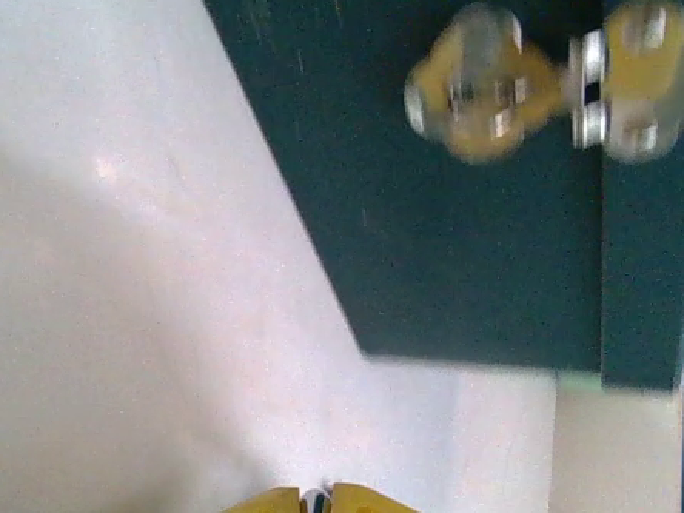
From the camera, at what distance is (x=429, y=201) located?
0.116 m

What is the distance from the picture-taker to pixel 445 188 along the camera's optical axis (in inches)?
4.45

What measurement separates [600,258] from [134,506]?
91 millimetres

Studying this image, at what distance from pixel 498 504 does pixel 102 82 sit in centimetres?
35.9

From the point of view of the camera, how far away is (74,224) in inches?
3.04

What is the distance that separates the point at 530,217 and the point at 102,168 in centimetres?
7.3

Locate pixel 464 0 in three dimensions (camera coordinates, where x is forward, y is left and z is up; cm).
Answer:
(8.8, -1.7, 3.6)

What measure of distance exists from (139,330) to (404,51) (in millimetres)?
59

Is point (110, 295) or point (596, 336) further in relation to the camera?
point (596, 336)

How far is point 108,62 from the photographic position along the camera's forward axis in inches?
3.27

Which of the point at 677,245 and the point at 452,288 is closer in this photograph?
the point at 677,245

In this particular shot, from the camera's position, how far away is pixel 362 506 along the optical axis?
82 mm

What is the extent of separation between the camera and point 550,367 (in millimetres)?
142

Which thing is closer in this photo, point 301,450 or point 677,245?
point 677,245

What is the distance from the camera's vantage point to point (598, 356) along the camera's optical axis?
0.134 meters

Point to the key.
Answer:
[315, 510]

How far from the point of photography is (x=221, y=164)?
107mm

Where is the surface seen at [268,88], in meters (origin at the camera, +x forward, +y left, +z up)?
(0.110, 0.013, 0.030)
